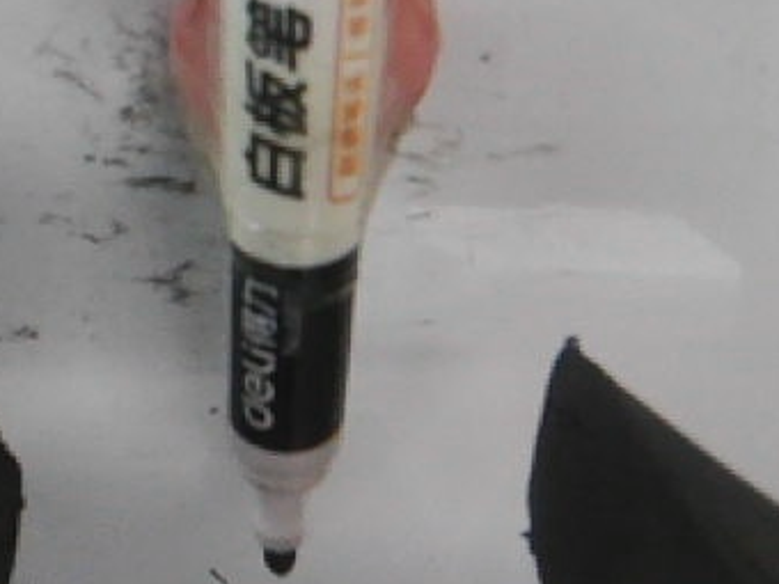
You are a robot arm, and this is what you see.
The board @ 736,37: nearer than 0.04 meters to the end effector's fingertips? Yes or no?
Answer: No
